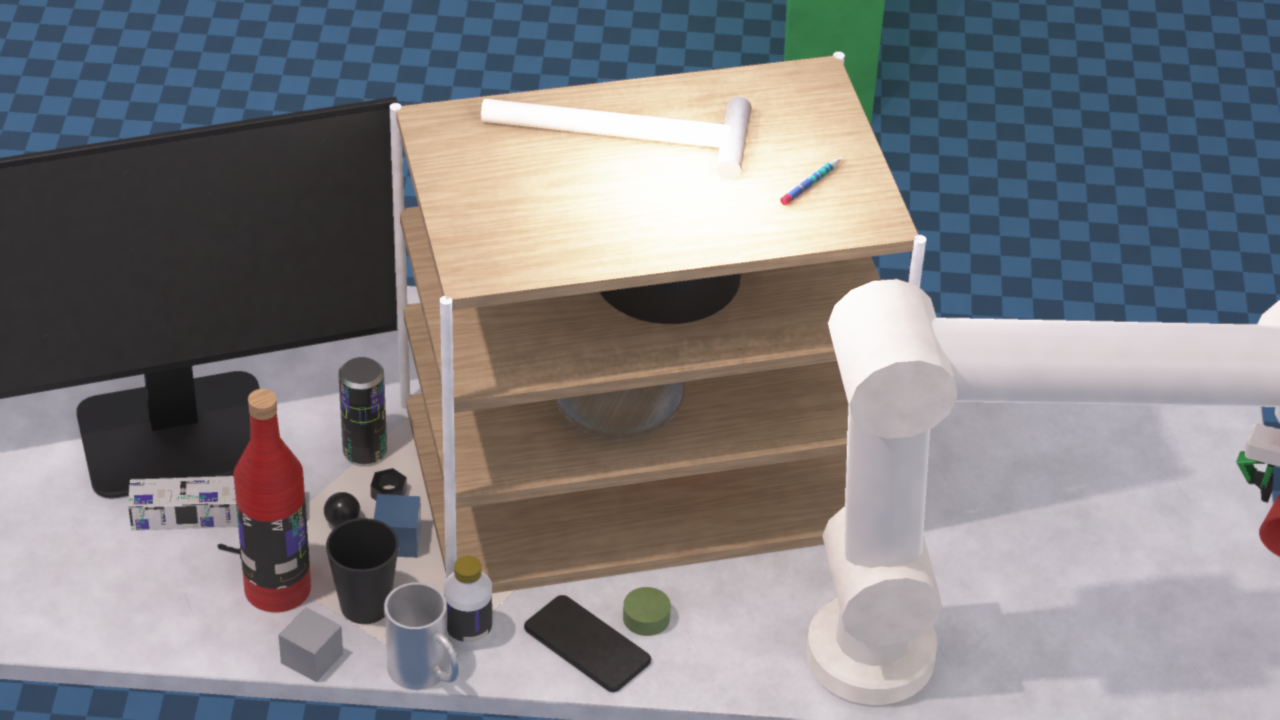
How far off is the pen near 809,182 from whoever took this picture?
10.3 feet
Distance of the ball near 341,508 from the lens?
11.0 feet
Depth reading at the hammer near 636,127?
10.4 feet
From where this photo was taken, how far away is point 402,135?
10.4 feet
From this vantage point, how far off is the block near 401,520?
10.9 feet
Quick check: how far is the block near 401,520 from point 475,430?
0.5 feet
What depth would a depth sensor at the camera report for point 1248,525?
11.3 feet
